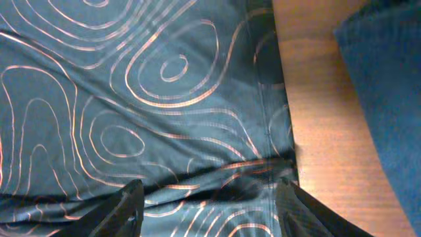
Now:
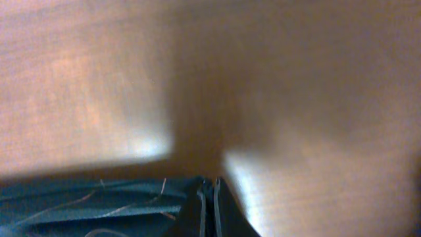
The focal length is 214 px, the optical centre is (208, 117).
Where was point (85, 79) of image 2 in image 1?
out of view
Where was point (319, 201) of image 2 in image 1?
out of view
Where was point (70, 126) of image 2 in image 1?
out of view
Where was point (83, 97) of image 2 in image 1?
out of view
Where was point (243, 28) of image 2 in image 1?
out of view
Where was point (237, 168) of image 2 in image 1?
out of view
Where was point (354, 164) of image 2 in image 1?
out of view
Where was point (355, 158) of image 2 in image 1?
out of view
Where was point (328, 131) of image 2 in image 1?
out of view
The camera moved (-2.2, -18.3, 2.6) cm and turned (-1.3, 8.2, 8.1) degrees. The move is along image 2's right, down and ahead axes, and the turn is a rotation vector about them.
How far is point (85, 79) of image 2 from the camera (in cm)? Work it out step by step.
Match in image 1: out of view, so can't triangulate
Estimated depth ≈ 10.7 cm
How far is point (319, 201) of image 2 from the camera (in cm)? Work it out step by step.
Match in image 1: out of view, so can't triangulate
Estimated depth ≈ 11.3 cm
